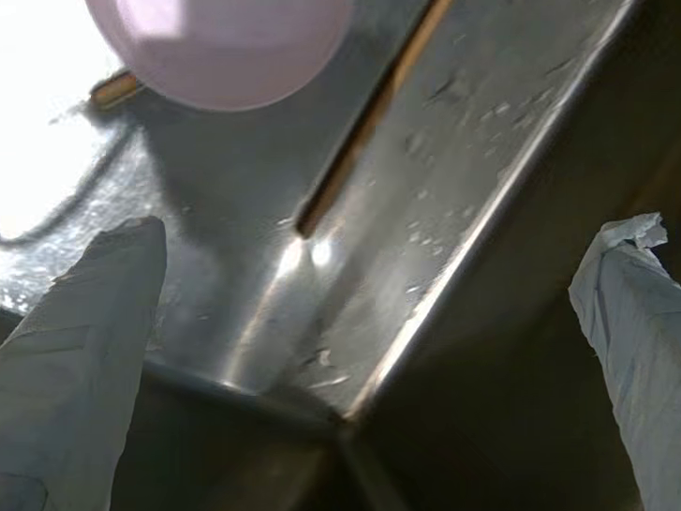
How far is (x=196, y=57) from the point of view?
0.314 metres

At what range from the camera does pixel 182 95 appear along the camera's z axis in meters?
0.312

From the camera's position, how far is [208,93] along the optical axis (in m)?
0.317

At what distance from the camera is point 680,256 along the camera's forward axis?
0.995 ft

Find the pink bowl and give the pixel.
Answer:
(223, 21)
